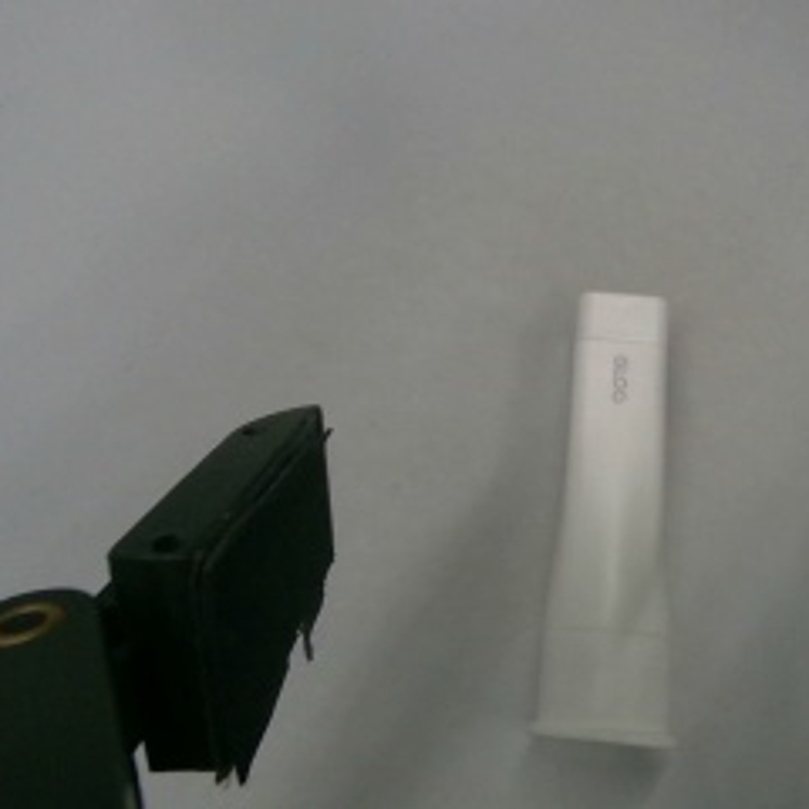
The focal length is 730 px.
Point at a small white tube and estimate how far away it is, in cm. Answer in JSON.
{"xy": [605, 632], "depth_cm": 13.3}
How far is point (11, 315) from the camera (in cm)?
17.8
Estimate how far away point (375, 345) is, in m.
0.176
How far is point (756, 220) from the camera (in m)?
0.189
